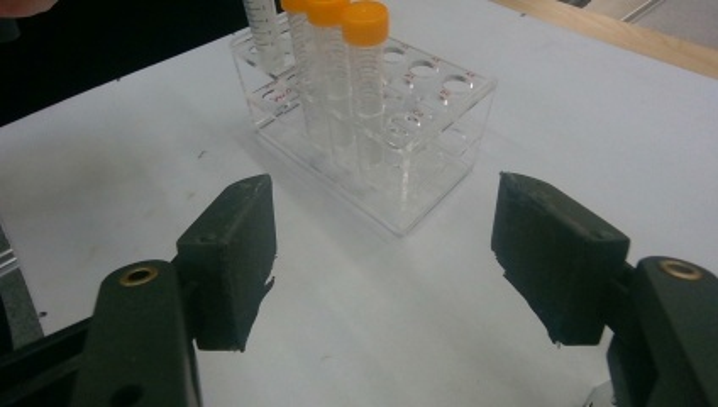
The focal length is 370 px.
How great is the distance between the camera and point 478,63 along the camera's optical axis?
13.60 inches

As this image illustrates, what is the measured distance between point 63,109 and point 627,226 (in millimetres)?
452

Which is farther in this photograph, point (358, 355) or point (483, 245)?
point (483, 245)

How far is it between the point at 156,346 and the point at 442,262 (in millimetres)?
184

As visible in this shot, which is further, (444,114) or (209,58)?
(209,58)

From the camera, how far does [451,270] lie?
0.215 meters

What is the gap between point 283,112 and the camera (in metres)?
0.262

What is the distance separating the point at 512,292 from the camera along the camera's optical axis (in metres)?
0.205

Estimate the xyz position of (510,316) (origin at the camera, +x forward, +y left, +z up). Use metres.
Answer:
(0.196, -0.081, -0.061)

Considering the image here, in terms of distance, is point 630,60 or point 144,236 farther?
point 630,60

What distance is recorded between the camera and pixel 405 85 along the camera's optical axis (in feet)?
0.689

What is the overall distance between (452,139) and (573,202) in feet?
0.545

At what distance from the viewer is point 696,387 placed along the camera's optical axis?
0.153 feet

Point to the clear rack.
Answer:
(432, 111)

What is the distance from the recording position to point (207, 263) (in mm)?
71

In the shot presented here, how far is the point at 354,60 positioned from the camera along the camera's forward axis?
169 mm

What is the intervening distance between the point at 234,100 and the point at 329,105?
0.150 metres

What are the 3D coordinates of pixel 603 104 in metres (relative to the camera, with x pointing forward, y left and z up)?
(0.302, -0.203, 0.082)
